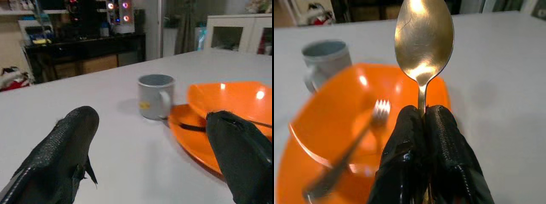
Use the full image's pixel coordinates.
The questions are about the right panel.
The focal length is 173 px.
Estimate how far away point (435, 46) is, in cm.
11.6
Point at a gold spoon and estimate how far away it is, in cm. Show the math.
Position in the image: (422, 40)
Edges: (396, 58), (449, 58)
Apparent size = 449 - 396 = 53 px
Actual size ~ 3.8 cm
Depth = focal length * actual size / apparent size = 173 * 3.8 / 53 = 12.4 cm
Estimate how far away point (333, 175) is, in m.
0.16
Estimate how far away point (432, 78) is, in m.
0.12
